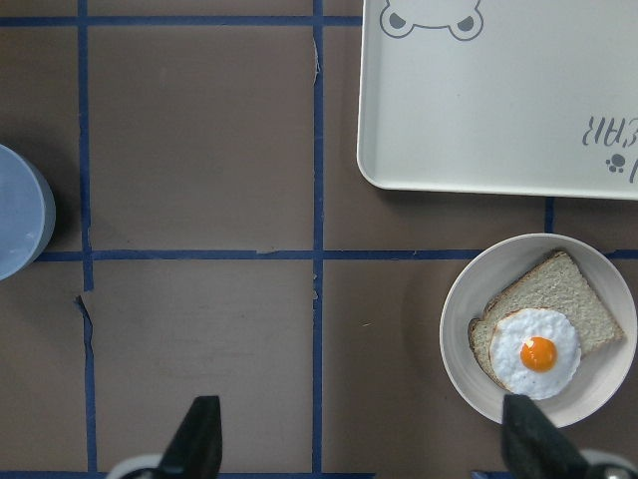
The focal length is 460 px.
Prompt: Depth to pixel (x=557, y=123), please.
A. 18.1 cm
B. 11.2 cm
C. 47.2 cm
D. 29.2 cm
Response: C

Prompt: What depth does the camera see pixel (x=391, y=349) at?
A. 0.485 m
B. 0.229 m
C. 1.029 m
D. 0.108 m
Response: A

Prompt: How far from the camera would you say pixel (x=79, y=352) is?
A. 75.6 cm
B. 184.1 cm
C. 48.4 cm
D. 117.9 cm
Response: C

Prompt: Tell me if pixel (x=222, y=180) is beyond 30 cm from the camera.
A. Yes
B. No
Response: A

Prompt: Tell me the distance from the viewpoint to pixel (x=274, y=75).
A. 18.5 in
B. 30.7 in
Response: A

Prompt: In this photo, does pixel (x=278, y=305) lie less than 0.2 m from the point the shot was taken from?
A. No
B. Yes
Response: A

